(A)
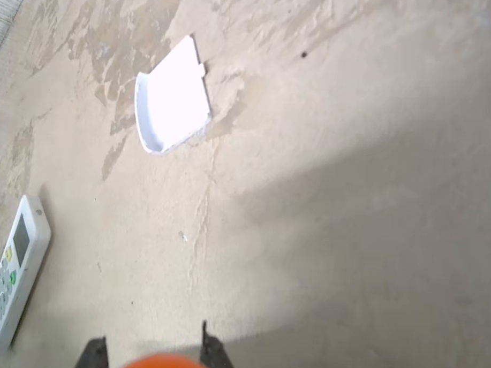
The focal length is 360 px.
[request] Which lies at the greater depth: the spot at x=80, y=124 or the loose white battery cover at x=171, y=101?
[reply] The spot at x=80, y=124 is deeper.
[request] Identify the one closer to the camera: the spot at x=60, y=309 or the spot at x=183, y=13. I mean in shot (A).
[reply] Going with the spot at x=183, y=13.
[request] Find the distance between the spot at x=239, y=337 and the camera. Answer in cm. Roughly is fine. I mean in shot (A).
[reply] 14 centimeters from the camera.
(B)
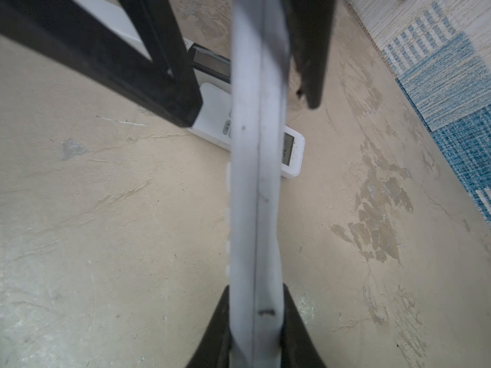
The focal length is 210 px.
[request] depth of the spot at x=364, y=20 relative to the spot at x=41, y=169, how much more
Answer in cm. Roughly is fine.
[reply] Around 27 centimeters deeper.
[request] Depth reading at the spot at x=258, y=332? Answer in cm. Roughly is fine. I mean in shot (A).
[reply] Its depth is about 14 centimeters.
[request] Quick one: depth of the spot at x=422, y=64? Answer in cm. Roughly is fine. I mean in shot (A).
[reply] About 12 centimeters from the camera.
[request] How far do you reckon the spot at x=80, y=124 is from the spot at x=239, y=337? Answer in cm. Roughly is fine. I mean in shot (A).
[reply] Roughly 19 centimeters in a straight line.
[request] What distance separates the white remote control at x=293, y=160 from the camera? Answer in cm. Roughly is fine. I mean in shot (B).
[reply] The camera is 23 centimeters from the white remote control at x=293, y=160.
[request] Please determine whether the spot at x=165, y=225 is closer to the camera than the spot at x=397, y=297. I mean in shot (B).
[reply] Yep
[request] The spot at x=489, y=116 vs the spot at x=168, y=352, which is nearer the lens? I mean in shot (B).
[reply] The spot at x=168, y=352 is nearer the lens.
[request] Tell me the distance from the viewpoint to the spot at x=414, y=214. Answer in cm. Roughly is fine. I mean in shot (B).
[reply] That's 31 centimeters.
